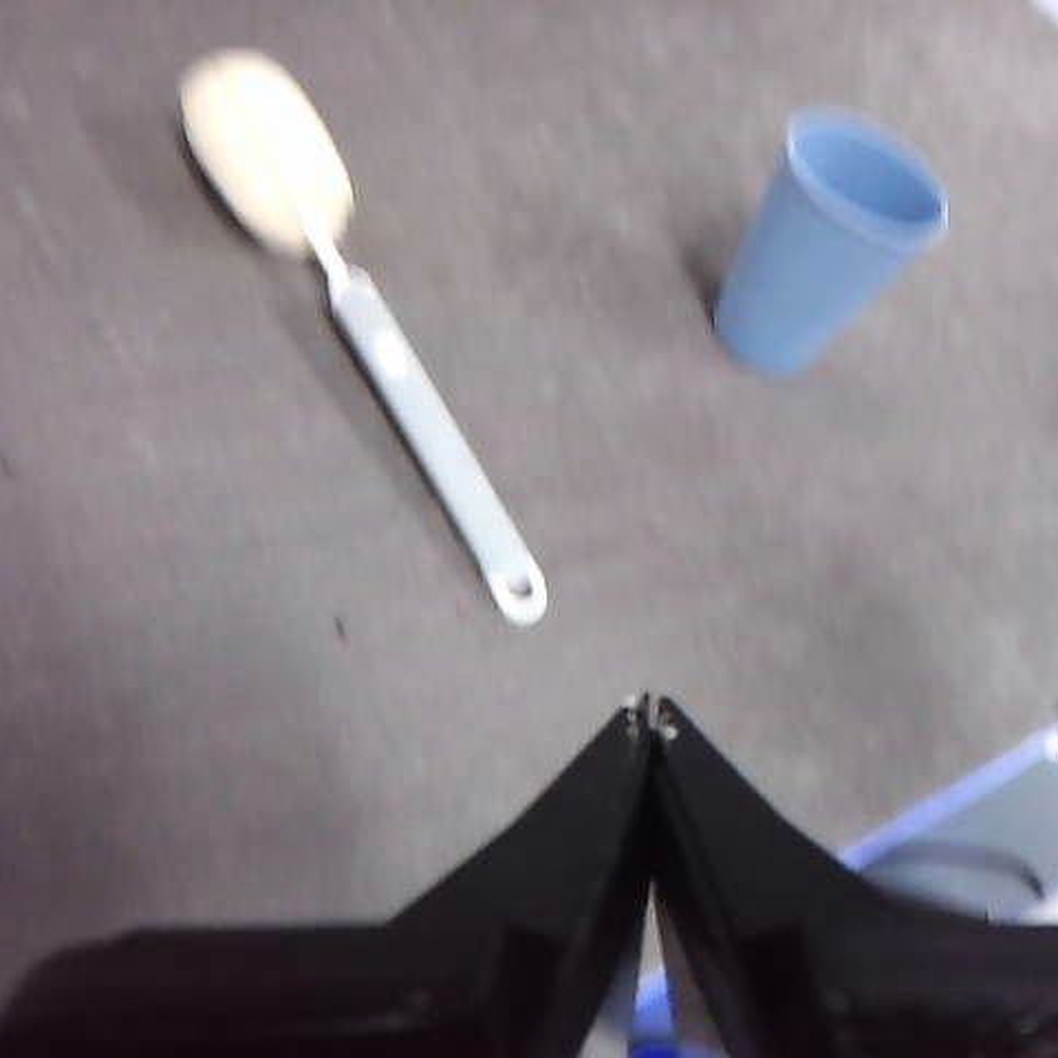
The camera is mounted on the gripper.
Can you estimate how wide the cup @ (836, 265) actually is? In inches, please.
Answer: 2.7
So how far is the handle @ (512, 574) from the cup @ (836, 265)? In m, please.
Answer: 0.204
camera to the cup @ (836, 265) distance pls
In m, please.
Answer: 0.447
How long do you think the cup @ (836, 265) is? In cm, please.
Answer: 12.4
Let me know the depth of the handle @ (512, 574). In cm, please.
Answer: 37.2
